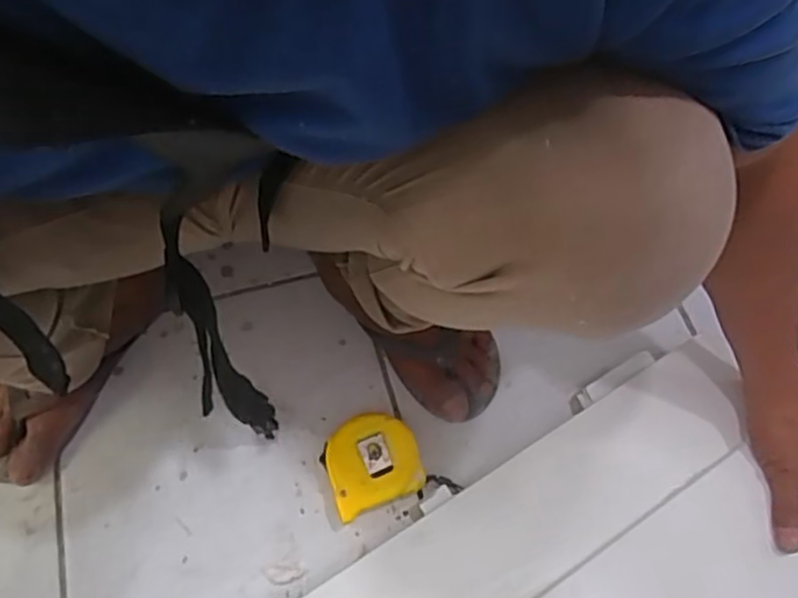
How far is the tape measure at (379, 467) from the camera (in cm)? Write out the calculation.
Edge pixels: (328, 480), (416, 440)
Actual size ≈ 8.1 cm
Size in pixels = √((416 − 328)² + (480 − 440)²) = 97 px
Focal length ≈ 700 px
Distance = focal length × actual size / size in pixels = 700 × 8.1 / 97 = 58.5 cm
